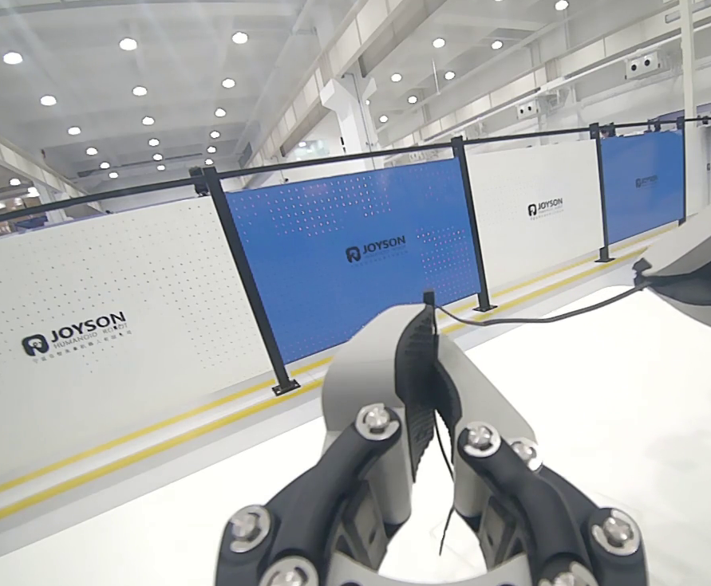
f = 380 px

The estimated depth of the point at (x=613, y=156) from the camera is 3.04 m.
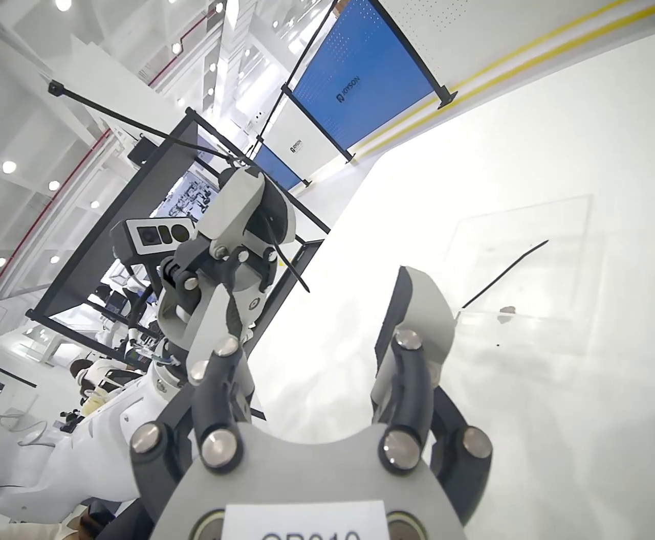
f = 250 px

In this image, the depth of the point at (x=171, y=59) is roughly 3.68 m.
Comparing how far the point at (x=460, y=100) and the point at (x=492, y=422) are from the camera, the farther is the point at (x=460, y=100).
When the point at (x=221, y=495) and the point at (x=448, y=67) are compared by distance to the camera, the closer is the point at (x=221, y=495).
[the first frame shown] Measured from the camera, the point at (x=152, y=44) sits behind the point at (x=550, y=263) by 1.84 m.
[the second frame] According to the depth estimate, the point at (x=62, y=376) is 3.26 m from the camera.
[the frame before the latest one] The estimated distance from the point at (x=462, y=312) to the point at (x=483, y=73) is 4.50 m.
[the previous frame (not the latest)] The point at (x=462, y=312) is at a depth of 2.61 m.
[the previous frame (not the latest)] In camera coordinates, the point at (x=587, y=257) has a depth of 3.12 m.
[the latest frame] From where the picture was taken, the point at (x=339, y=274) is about 0.42 m away.
